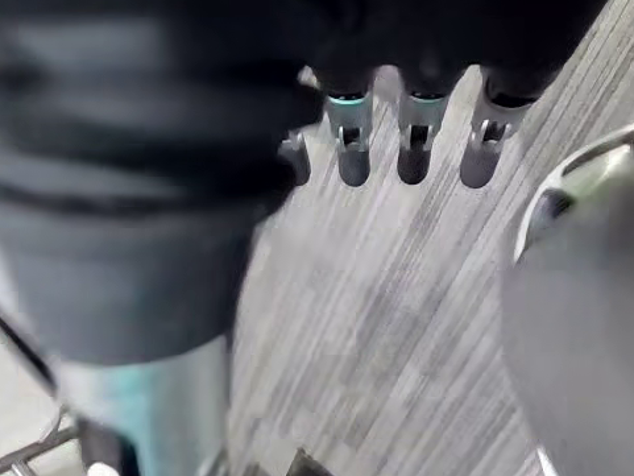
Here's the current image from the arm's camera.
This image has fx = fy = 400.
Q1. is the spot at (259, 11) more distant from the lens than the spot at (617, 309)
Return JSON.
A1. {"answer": false}

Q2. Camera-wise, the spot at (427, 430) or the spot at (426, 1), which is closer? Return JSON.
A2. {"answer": "spot at (426, 1)"}

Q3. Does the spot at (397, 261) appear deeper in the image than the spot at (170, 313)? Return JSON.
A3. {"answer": true}

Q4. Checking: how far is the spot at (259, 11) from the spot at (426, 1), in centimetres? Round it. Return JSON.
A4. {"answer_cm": 3}

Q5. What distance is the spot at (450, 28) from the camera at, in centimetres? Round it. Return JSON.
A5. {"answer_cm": 7}

